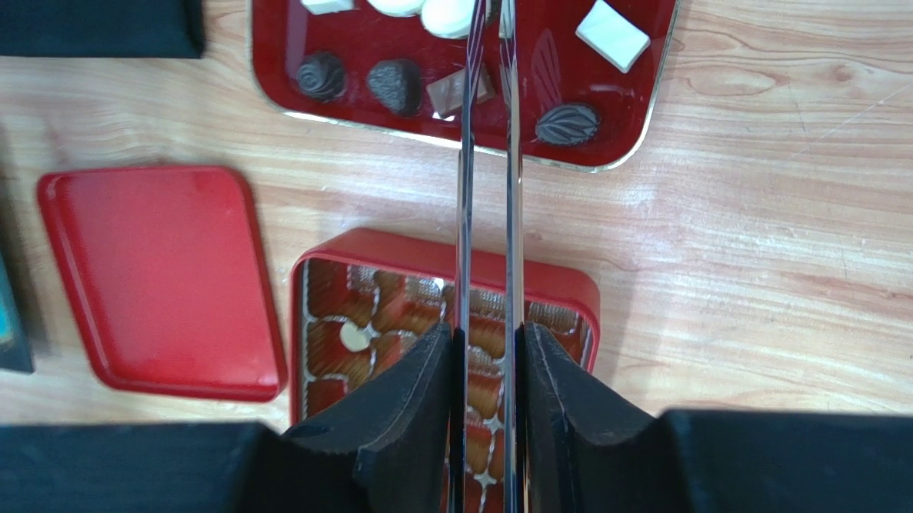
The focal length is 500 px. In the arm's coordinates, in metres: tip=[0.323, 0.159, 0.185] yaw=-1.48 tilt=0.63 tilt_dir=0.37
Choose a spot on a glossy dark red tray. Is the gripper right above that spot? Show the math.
Glossy dark red tray: at (565, 74)
Going straight down, the gripper lands at: (541, 227)
Offset right in the picture ≈ 0.013 m
Offset up in the picture ≈ 0.089 m
Picture right, in the arm's axes = (cos(yaw), sin(yaw)) = (cos(-1.48), sin(-1.48)) = (0.091, -0.996)
Picture up, in the arm's axes = (-sin(yaw), cos(yaw)) = (0.996, 0.091)
Move = offset right * picture right + offset up * picture up = 0.013 * (0.091, -0.996) + 0.089 * (0.996, 0.091) = (0.090, -0.005) m
New position = tip + move = (0.323, 0.159) + (0.090, -0.005) = (0.413, 0.154) m
Distance to move = sqrt(0.090^2 + (-0.005)^2) = 0.090 m
Lined up (within 0.02 m)? 0.090 >= 0.02, so no
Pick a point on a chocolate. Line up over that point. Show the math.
Chocolate: at (569, 124)
Going straight down, the gripper lands at: (541, 227)
Offset right in the picture ≈ 0.017 m
Offset up in the picture ≈ 0.062 m
Picture right, in the arm's axes = (cos(yaw), sin(yaw)) = (cos(-1.48), sin(-1.48)) = (0.091, -0.996)
Picture up, in the arm's axes = (-sin(yaw), cos(yaw)) = (0.996, 0.091)
Move = offset right * picture right + offset up * picture up = 0.017 * (0.091, -0.996) + 0.062 * (0.996, 0.091) = (0.063, -0.011) m
New position = tip + move = (0.323, 0.159) + (0.063, -0.011) = (0.386, 0.148) m
Distance to move = sqrt(0.063^2 + (-0.011)^2) = 0.064 m
Lined up already (within 0.02 m)? 0.064 >= 0.02, so no
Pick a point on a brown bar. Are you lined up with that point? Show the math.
Brown bar: at (446, 91)
Going straight down, the gripper lands at: (541, 227)
Offset right in the picture ≈ -0.053 m
Offset up in the picture ≈ 0.080 m
Picture right, in the arm's axes = (cos(yaw), sin(yaw)) = (cos(-1.48), sin(-1.48)) = (0.091, -0.996)
Picture up, in the arm's axes = (-sin(yaw), cos(yaw)) = (0.996, 0.091)
Move = offset right * picture right + offset up * picture up = -0.053 * (0.091, -0.996) + 0.080 * (0.996, 0.091) = (0.075, 0.060) m
New position = tip + move = (0.323, 0.159) + (0.075, 0.060) = (0.398, 0.219) m
Distance to move = sqrt(0.075^2 + 0.060^2) = 0.096 m
Lined up (within 0.02 m)? 0.096 >= 0.02, so no
